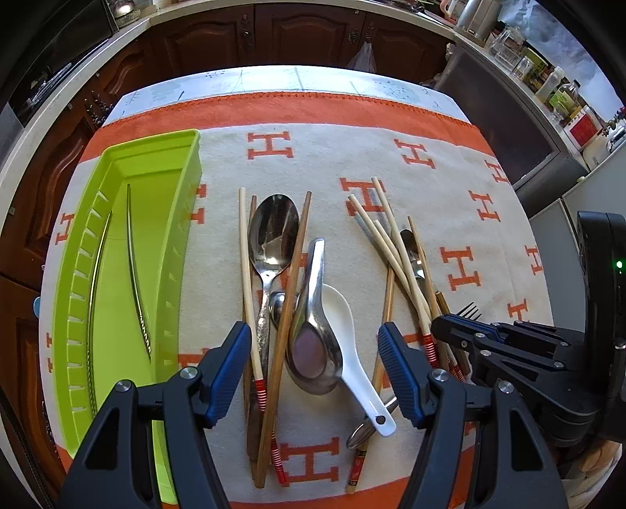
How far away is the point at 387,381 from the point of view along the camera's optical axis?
0.170 m

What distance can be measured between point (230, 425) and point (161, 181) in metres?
0.232

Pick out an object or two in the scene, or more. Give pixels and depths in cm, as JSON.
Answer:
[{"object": "tray", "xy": [117, 165], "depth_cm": 17.7}]

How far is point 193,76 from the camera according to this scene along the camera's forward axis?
0.281 metres

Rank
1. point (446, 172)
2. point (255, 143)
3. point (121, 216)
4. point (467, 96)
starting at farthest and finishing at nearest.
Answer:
1. point (467, 96)
2. point (446, 172)
3. point (255, 143)
4. point (121, 216)

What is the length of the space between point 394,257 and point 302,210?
90 mm

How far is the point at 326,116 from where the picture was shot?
25.7 centimetres

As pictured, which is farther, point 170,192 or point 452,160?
point 452,160

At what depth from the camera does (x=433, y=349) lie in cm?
17.6

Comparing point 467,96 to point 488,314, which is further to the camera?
point 467,96

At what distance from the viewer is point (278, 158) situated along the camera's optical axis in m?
0.224

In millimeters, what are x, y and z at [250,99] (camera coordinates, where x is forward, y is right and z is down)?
(255, -81, -220)

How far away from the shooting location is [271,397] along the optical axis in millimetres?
142

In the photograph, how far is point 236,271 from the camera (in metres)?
0.184

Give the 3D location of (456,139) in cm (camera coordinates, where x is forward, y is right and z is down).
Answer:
(28.5, 22.2, -19.4)

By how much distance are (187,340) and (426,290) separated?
0.655 ft

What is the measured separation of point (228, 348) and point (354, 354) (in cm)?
10.0

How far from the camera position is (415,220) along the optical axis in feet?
0.725
